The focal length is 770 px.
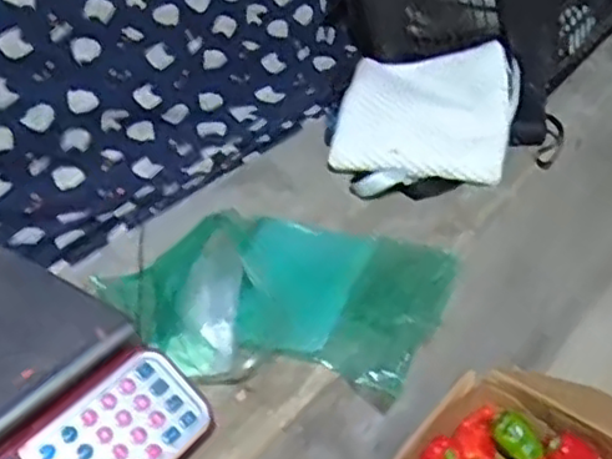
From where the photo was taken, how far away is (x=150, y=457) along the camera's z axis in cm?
63.1

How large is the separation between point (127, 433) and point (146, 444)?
17mm

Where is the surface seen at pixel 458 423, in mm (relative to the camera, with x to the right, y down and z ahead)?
(183, 233, 917)

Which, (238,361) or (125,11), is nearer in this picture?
(238,361)

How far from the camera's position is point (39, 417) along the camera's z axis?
0.62 m

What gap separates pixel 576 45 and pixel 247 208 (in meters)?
0.53

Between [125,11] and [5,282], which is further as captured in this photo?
[125,11]

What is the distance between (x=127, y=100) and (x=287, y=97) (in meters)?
0.27

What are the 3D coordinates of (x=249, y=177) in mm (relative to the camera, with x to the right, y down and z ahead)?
(-73, -69, 1029)

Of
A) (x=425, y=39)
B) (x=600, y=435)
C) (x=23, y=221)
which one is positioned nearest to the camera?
(x=600, y=435)

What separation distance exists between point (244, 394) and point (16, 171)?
0.38 meters

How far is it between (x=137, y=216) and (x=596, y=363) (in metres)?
0.84

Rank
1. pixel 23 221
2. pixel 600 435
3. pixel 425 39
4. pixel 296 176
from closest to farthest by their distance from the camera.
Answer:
1. pixel 600 435
2. pixel 23 221
3. pixel 296 176
4. pixel 425 39

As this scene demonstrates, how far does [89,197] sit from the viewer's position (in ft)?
3.14

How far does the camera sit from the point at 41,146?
0.91 metres

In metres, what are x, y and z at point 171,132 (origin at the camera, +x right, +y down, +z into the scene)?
(-0.176, -0.128, 1.037)

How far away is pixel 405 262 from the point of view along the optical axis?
0.84 meters

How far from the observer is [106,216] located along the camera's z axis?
3.157ft

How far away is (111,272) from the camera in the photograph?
2.908 ft

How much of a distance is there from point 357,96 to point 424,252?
0.30 metres

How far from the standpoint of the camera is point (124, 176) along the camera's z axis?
0.98 metres

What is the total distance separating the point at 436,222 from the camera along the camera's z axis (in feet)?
2.87

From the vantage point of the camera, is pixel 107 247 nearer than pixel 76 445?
No
